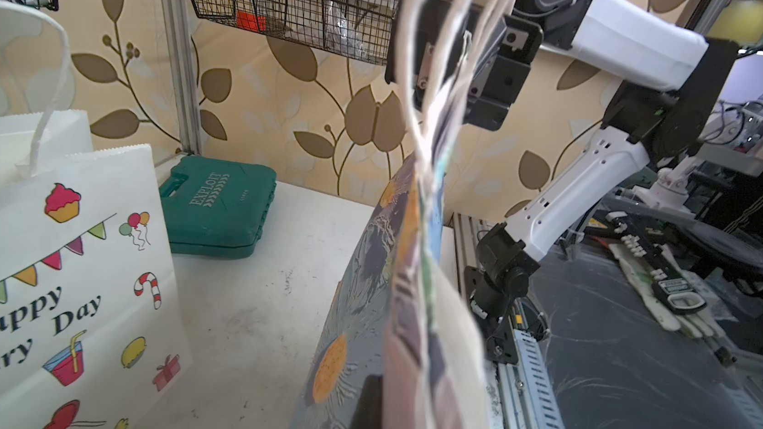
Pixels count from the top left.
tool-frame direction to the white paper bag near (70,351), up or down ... down
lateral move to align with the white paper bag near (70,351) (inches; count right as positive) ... -9.4
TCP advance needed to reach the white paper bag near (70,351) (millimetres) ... 101
